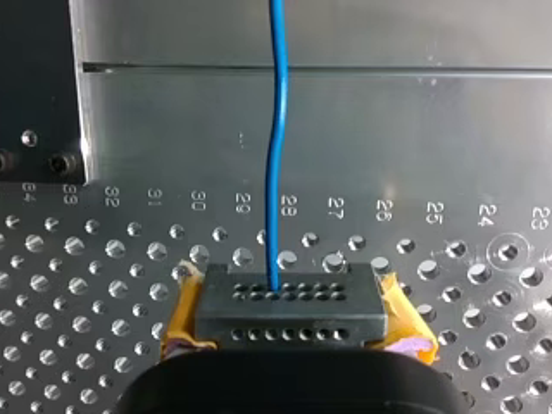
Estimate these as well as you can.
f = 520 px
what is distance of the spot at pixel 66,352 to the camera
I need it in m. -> 0.258 metres
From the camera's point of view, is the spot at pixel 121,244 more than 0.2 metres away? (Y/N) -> Y
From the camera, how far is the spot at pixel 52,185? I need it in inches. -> 9.3 inches
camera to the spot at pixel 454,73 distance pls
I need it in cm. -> 19.8 centimetres
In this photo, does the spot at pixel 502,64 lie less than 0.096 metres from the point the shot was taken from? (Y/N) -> N
